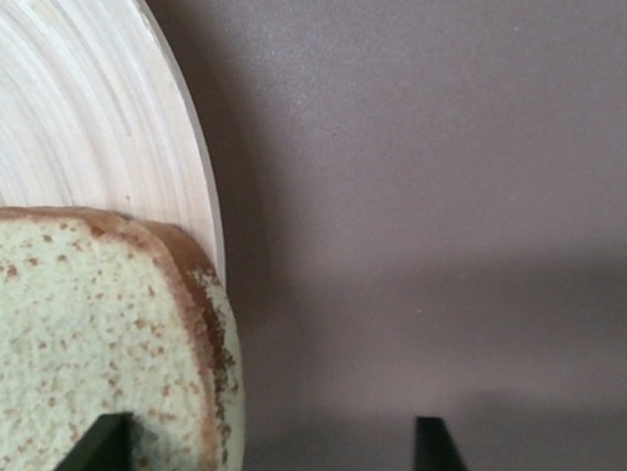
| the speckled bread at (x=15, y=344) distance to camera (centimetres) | 17 |
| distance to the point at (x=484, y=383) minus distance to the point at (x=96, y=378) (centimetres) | 3 |
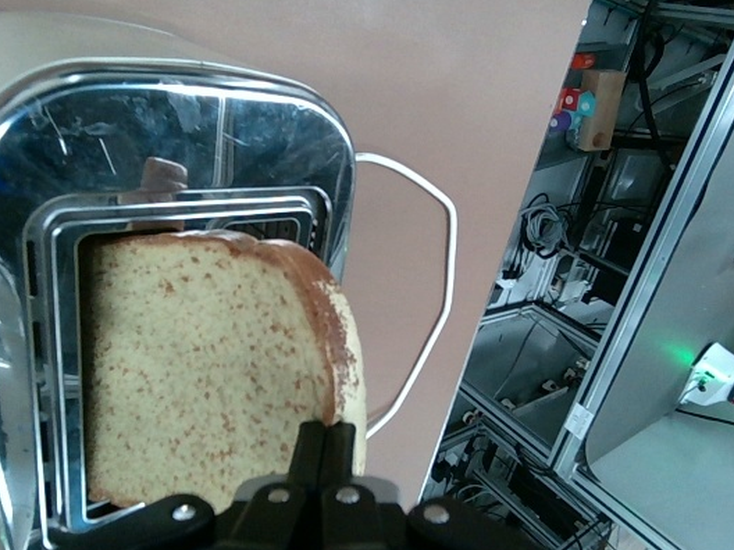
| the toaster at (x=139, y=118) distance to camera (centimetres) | 17 |
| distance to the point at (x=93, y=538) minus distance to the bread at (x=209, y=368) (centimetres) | -8 |
